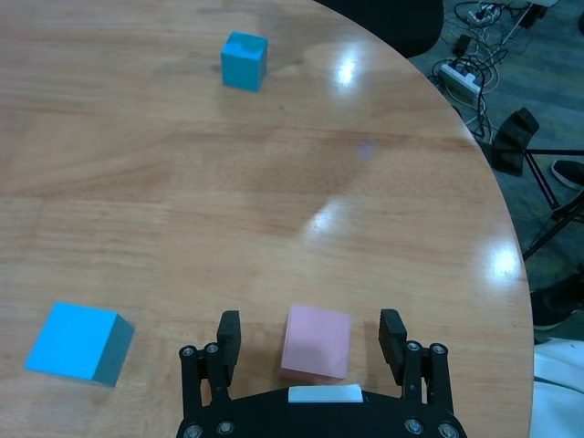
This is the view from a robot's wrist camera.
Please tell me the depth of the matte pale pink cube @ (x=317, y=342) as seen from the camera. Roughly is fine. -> about 7 inches
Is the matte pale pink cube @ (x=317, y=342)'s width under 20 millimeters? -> no
